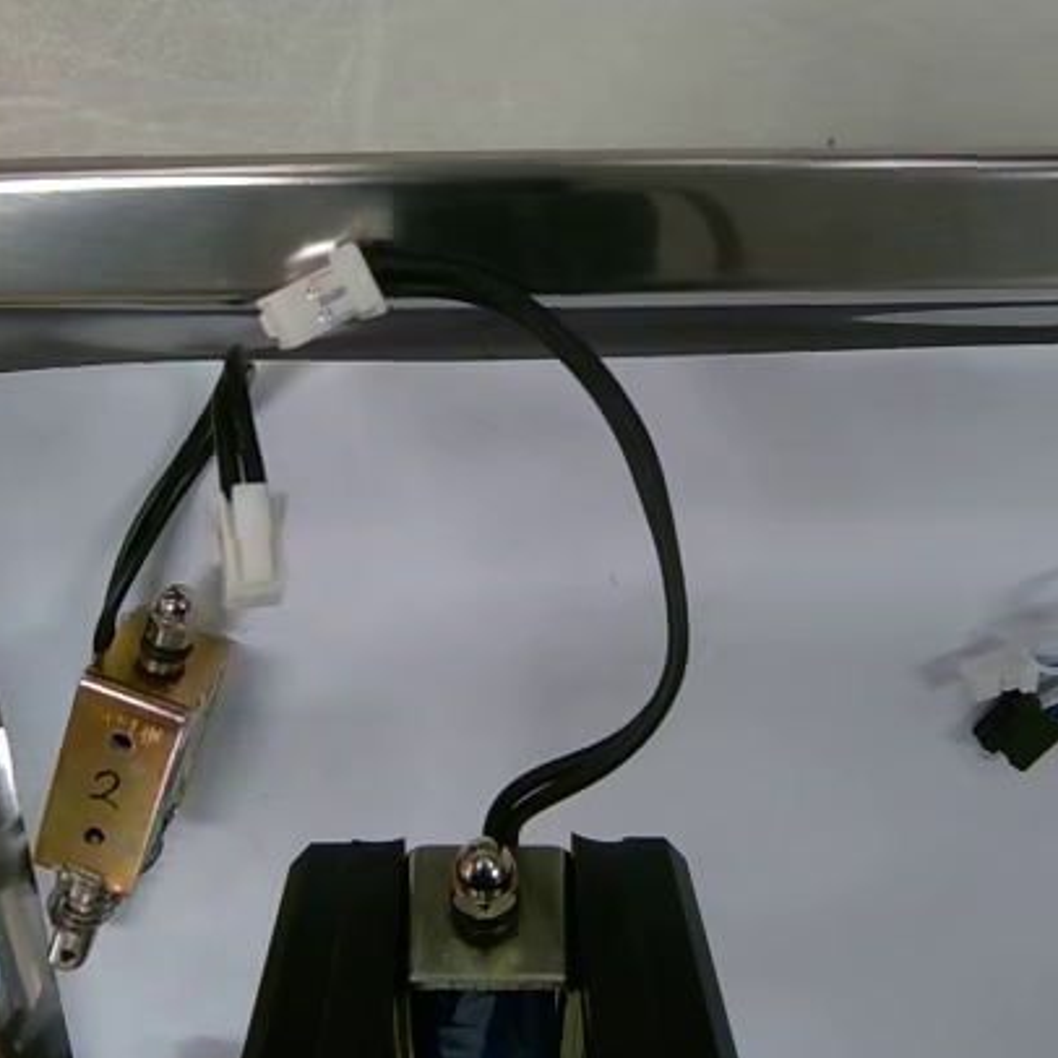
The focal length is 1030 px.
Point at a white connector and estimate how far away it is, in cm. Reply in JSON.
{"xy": [324, 290], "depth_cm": 8.6}
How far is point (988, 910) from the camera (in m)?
0.15
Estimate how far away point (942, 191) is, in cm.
8.7
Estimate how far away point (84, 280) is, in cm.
8.5
